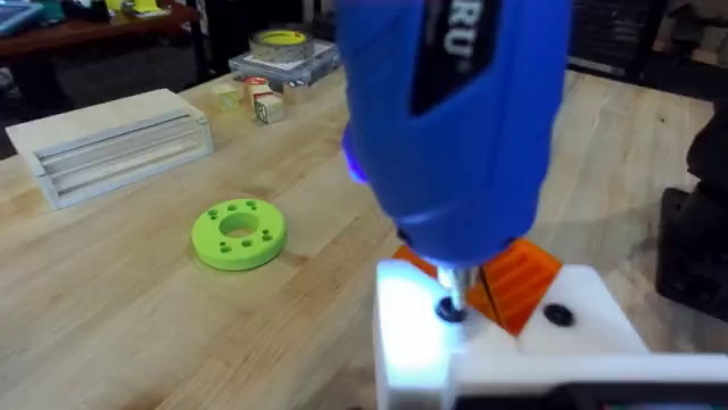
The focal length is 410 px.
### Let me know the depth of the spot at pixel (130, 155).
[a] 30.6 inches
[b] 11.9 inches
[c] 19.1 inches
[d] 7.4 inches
[c]

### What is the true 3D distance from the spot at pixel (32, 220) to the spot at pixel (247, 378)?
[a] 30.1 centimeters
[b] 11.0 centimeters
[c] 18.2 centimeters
[a]

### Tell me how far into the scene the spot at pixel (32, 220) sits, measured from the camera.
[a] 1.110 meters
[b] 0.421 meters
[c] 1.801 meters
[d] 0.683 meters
[b]

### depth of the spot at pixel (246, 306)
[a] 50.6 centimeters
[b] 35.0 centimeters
[b]

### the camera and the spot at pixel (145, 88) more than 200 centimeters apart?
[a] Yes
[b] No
[a]

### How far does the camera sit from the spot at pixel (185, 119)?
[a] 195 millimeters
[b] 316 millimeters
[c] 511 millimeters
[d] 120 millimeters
[c]

